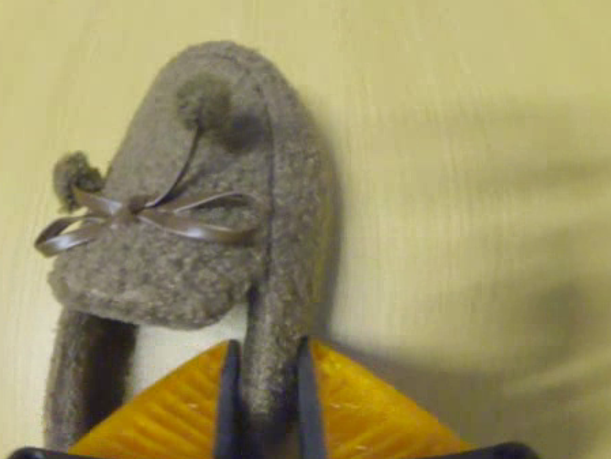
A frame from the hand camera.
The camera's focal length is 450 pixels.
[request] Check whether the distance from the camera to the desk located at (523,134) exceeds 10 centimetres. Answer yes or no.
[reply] yes
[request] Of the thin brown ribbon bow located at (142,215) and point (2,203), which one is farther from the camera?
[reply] I think point (2,203).
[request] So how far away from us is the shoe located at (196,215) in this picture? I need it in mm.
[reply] Close to 147 millimetres.
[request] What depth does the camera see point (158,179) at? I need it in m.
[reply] The depth is 0.156 metres.
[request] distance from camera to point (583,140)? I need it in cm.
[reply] Roughly 19.6 centimetres.
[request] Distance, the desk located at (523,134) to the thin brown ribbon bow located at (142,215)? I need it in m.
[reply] Looks like 0.181 metres.
